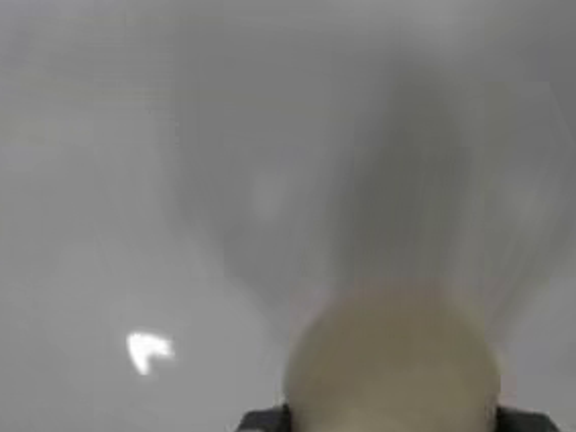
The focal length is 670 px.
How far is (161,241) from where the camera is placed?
0.870 feet

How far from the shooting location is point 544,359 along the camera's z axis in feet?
0.883

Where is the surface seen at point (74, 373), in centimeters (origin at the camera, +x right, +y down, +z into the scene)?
(-8.2, 6.1, 26.3)

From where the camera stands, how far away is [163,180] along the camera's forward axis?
0.868ft

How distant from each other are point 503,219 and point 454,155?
33 mm

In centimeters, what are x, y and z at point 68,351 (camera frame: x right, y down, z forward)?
(-8.4, 5.2, 26.3)

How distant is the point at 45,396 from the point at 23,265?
5.1 centimetres

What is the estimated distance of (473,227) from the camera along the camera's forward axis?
0.872ft

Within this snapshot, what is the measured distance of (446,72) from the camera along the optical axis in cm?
26.2

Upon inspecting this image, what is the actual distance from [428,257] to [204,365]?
100 millimetres

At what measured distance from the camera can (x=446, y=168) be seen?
265 mm

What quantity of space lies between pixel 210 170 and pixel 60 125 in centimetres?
5.7

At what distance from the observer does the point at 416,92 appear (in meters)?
0.263

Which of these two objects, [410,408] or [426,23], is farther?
[426,23]

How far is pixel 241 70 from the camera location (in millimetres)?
263

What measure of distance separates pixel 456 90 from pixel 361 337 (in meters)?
0.107

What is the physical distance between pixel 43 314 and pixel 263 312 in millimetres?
83

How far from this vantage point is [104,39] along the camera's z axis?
10.19 inches

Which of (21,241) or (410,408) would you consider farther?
(21,241)

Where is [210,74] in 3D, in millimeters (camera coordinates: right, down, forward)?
(-28, -53, 263)

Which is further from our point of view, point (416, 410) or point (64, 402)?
point (64, 402)
